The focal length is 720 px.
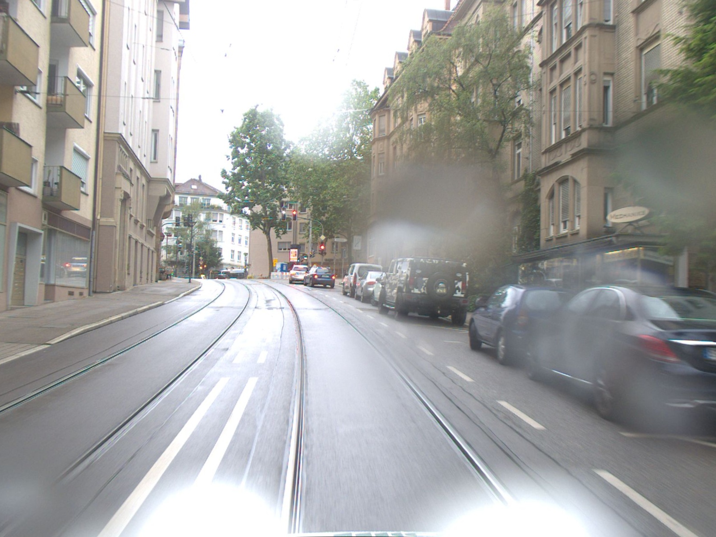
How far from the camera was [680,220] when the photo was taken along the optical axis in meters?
14.9

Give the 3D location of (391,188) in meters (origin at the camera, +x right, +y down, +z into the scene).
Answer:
(2.96, -6.79, 63.95)

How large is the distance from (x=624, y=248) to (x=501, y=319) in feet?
34.4

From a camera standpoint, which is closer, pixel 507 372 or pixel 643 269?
pixel 507 372

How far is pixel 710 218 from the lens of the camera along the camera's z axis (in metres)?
15.6

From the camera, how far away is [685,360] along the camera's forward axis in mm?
7056

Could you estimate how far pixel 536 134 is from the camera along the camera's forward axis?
32635 mm

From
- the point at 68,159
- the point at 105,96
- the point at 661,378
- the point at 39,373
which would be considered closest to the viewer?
the point at 661,378

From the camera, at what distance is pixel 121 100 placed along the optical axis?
1225 inches

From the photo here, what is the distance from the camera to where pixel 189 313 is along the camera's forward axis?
857 inches

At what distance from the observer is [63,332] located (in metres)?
15.2

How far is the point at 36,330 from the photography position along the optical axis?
15.3 metres

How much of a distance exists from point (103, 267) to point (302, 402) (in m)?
24.7

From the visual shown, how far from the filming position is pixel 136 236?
120ft

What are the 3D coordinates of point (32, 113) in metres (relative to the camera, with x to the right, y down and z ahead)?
(-9.36, -4.24, 20.70)

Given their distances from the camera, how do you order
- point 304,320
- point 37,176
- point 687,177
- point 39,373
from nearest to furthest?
point 39,373 < point 687,177 < point 304,320 < point 37,176

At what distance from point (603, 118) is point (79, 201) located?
17832 millimetres

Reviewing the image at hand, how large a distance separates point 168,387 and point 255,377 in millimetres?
1174

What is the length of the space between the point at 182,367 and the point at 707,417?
7.11 m

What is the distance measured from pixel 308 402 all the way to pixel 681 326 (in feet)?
13.2

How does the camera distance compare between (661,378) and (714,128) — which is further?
(714,128)

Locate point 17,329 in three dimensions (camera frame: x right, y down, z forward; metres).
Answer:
(-7.22, 1.24, 15.27)

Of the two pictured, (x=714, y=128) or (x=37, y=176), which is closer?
(x=714, y=128)
